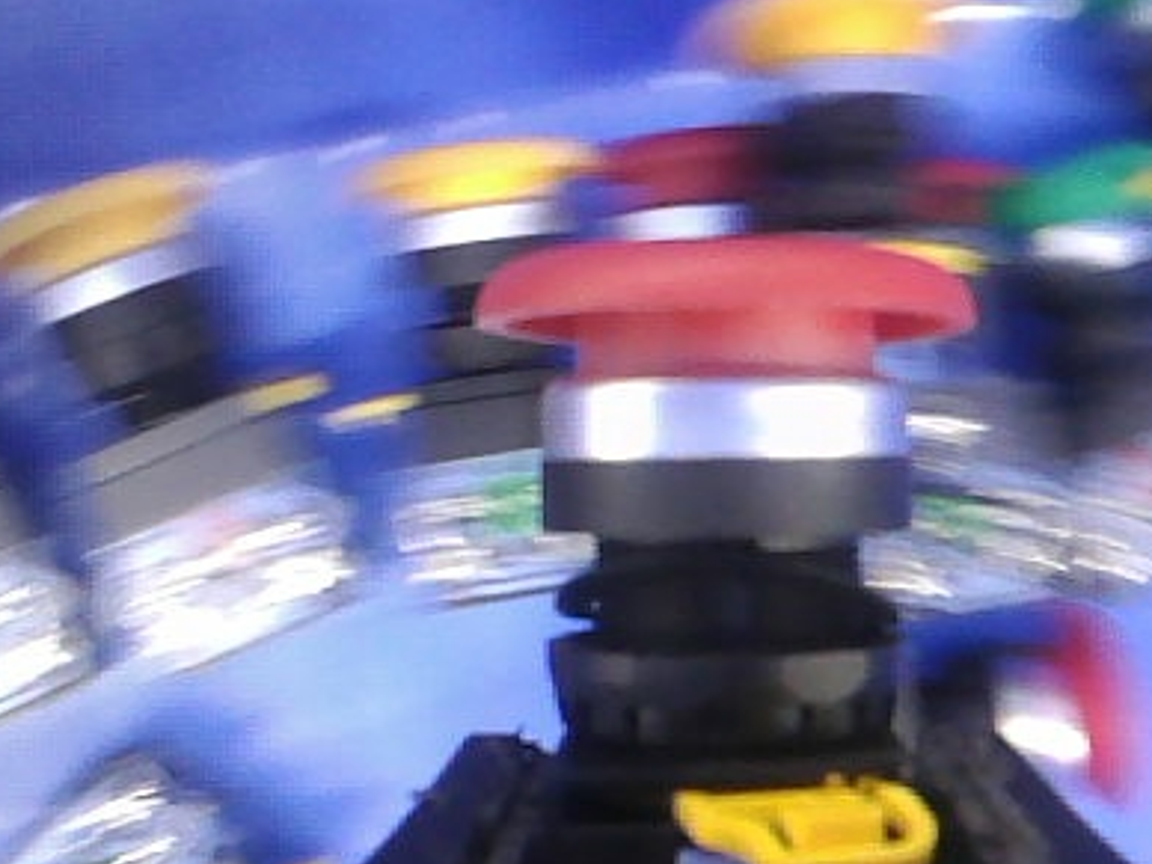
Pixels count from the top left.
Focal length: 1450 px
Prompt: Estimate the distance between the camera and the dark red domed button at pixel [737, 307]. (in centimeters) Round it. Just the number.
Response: 10

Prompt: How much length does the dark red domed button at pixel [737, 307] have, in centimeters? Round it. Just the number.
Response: 4

